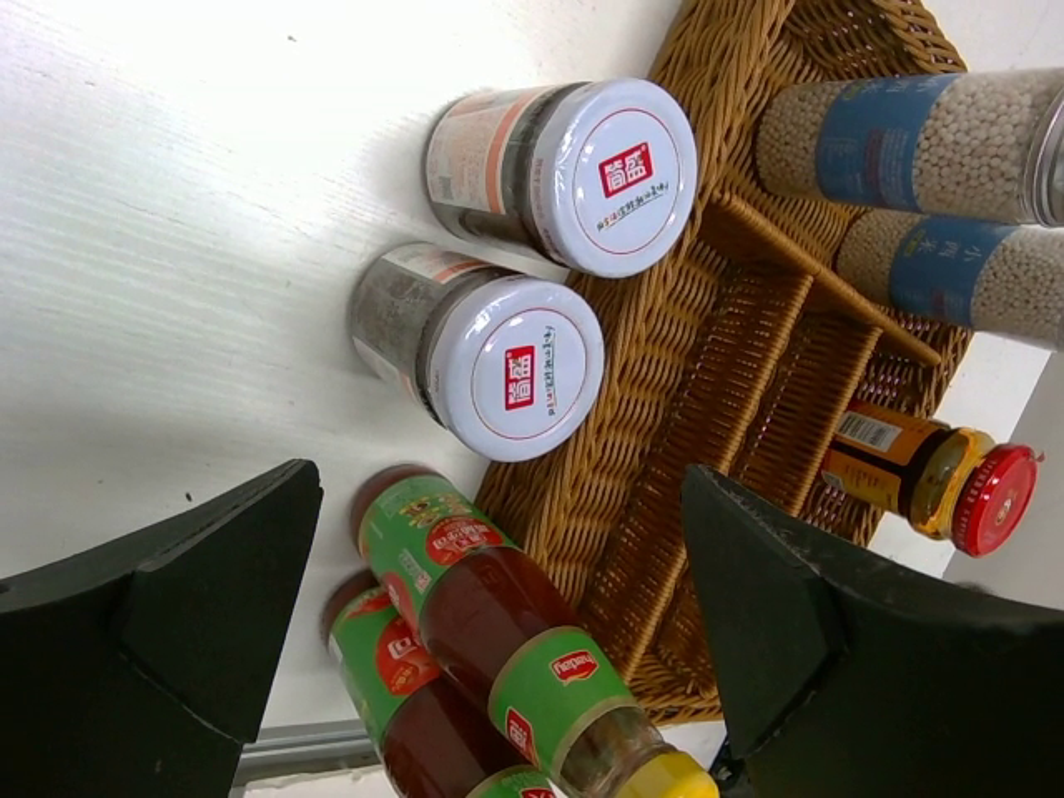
Is the wicker tray at pixel (743,348) nearer to the camera than the grey-lidded jar at pixel (577,173), or the other way round?
=> The grey-lidded jar.
Set the gripper width for the grey-lidded jar at pixel (577,173): how wide is it? (in mm)
=> Around 56 mm.
Report the depth value at the red cap at pixel (991,506). (in mm)
=> Around 336 mm.
